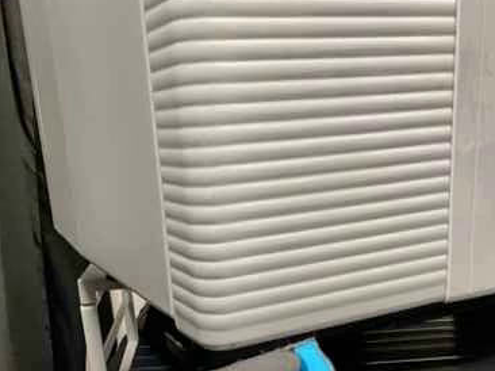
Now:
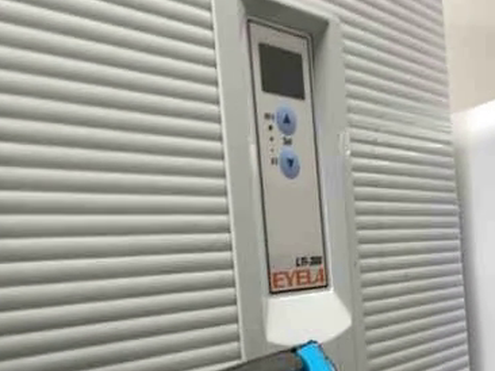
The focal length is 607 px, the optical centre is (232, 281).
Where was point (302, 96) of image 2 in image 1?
out of view
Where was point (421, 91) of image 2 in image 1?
out of view
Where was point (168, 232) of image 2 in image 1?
out of view
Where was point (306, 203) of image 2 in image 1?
out of view
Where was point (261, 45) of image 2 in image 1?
out of view
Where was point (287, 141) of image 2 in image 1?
out of view
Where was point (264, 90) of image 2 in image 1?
out of view
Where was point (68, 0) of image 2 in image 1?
out of view
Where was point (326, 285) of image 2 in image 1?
out of view
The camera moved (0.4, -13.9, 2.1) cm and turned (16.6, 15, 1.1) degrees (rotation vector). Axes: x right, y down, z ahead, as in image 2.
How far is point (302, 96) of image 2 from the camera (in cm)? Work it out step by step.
Match in image 1: out of view, so can't triangulate
Depth by eye: about 26.3 cm
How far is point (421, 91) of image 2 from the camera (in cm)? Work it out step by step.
Match in image 1: out of view, so can't triangulate
Depth by eye: about 32.5 cm
